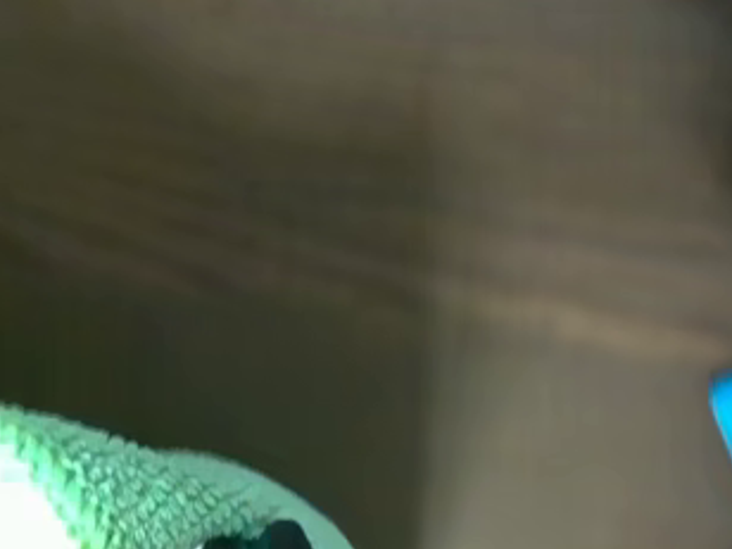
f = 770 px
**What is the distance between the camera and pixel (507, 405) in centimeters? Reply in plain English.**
The z-distance from the camera to pixel (507, 405) is 33.8 cm.

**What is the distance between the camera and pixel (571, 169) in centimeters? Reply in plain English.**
The z-distance from the camera to pixel (571, 169) is 35.6 cm.

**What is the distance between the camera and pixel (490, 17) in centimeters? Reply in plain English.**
The z-distance from the camera to pixel (490, 17) is 36.2 cm.

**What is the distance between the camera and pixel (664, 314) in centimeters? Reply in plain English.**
The z-distance from the camera to pixel (664, 314) is 35.0 cm.

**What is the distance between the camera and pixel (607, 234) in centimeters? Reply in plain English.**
The z-distance from the camera to pixel (607, 234) is 35.3 cm.

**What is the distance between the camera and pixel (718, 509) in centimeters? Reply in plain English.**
The z-distance from the camera to pixel (718, 509) is 34.0 cm.

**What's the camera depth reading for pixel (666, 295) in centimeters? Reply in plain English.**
The distance between the camera and pixel (666, 295) comes out to 35.2 cm.

